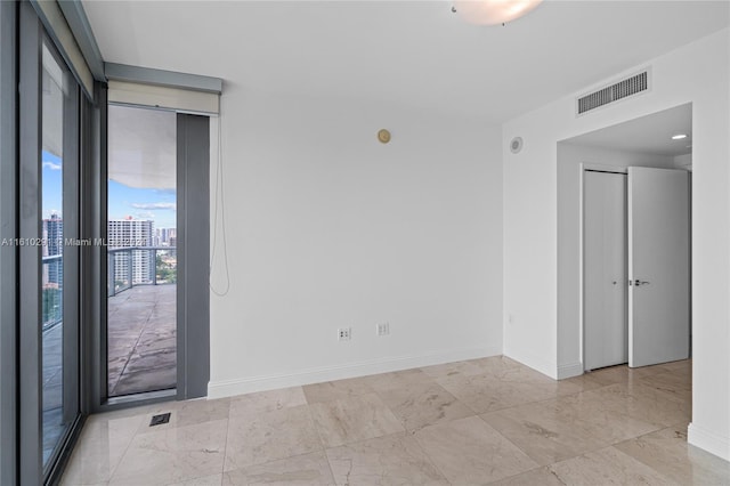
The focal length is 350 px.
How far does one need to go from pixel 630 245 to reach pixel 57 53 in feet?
14.9

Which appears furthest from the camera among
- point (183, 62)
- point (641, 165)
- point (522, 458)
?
point (641, 165)

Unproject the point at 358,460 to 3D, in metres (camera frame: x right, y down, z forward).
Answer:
(-0.04, 1.26, 2.04)

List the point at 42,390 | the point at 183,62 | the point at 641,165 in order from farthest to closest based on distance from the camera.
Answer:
1. the point at 641,165
2. the point at 183,62
3. the point at 42,390

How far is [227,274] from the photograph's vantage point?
112 inches

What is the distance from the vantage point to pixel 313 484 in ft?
6.04

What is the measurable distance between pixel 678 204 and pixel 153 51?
4.78 metres

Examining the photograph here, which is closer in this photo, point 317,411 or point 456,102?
point 317,411

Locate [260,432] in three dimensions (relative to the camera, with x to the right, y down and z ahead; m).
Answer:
(-0.69, 1.25, 2.31)

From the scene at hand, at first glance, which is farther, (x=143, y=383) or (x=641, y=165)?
(x=641, y=165)

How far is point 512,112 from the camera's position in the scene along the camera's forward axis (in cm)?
340

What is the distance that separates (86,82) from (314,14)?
5.14 ft

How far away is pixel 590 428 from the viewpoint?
92.9 inches

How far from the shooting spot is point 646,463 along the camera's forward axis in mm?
2000

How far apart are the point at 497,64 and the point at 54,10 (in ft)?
8.39

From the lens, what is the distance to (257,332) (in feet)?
9.59

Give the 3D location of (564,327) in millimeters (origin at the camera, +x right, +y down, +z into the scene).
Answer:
(1823, 778, 3223)

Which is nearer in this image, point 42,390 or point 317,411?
point 42,390

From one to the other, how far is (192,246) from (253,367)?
1103mm

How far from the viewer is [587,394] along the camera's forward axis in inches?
113

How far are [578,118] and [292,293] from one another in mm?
2803

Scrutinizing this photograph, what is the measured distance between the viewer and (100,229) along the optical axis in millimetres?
2521

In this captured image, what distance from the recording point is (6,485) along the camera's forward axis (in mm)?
1445
